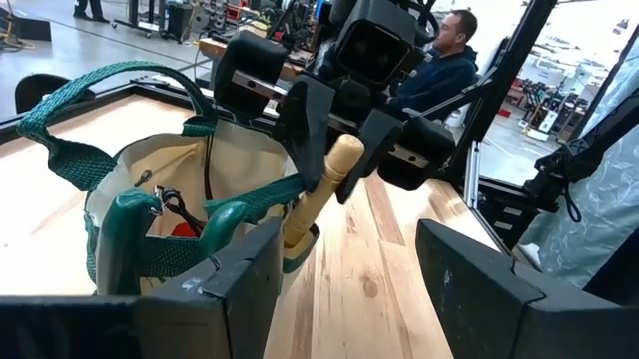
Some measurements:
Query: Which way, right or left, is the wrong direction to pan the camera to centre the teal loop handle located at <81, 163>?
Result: Right.
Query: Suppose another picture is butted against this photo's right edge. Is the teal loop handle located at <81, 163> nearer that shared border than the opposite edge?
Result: No.
